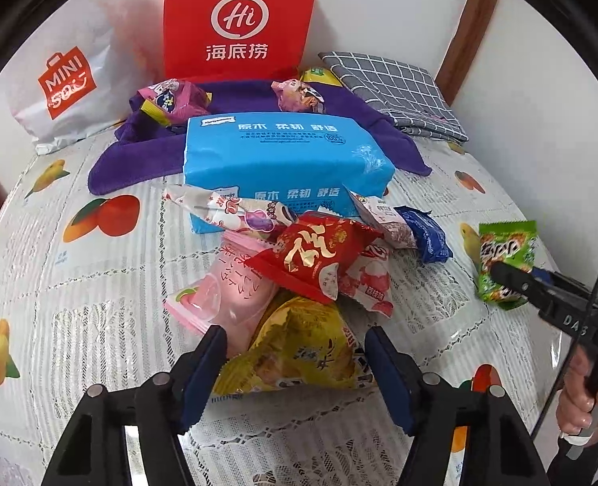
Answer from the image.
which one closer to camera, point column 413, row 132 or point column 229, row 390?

point column 229, row 390

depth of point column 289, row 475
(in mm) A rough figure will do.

83

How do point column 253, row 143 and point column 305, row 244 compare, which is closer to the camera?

point column 305, row 244

